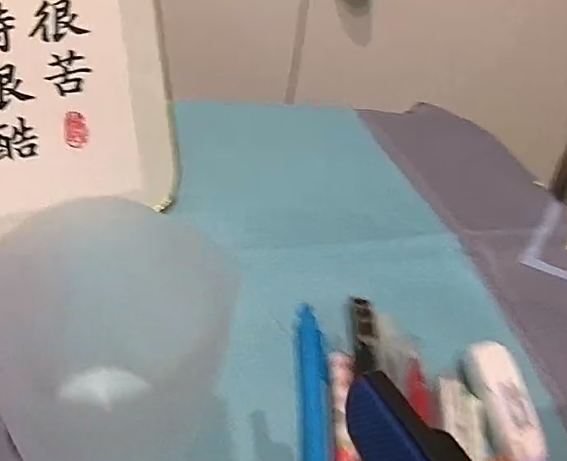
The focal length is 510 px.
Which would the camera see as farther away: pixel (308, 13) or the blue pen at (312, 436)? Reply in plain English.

It's pixel (308, 13).

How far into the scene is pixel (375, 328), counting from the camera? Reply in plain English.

It's 10.0 inches away.

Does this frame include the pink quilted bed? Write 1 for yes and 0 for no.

0

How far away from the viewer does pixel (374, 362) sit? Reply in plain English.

It's about 9.3 inches away.

